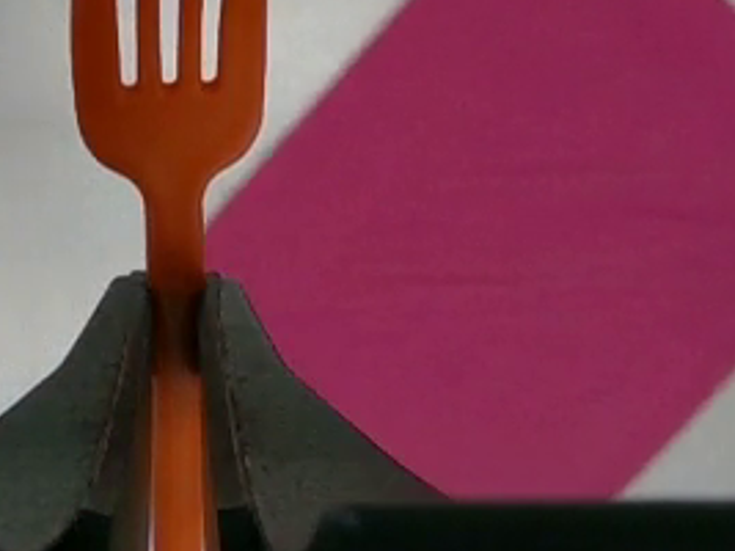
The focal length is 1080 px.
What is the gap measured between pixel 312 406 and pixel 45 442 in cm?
2.5

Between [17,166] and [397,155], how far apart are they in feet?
0.42

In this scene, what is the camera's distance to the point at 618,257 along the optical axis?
41.3 centimetres

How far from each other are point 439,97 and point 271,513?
1.006 feet

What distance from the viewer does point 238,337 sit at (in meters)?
0.12

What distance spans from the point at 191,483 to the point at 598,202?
289 mm

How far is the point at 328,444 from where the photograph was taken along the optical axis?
3.54 inches

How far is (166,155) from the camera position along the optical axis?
0.444 feet

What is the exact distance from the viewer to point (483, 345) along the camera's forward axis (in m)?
0.41

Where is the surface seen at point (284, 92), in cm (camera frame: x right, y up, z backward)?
(-2.7, 6.0, -35.1)

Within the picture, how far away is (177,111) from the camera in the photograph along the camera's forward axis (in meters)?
0.13

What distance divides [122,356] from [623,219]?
322 mm

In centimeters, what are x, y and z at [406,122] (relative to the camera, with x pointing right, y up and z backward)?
(1.2, 5.2, -36.8)

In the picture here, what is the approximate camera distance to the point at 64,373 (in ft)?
0.34

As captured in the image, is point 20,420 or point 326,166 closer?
point 20,420

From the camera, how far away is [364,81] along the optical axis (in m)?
0.36

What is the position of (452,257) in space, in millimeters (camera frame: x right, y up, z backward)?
(29, 7, -391)

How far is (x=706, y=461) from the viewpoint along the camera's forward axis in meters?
0.46

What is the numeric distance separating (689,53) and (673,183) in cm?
4.7
